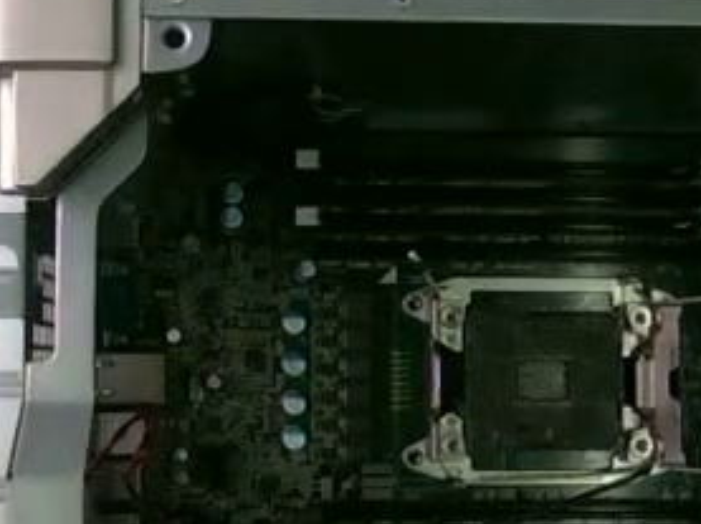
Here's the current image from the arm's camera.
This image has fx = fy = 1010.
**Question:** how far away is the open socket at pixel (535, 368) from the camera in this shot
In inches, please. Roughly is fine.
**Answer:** Roughly 15 inches from the viewpoint.

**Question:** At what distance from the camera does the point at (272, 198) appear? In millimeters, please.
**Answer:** Depth: 369 millimeters.

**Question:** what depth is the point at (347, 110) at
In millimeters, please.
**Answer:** Roughly 352 millimeters.

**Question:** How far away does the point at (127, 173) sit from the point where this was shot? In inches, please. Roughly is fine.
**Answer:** That's 9 inches.

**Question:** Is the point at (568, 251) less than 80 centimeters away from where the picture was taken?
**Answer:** yes

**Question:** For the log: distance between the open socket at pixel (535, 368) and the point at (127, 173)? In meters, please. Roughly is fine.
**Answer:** roughly 0.20 meters

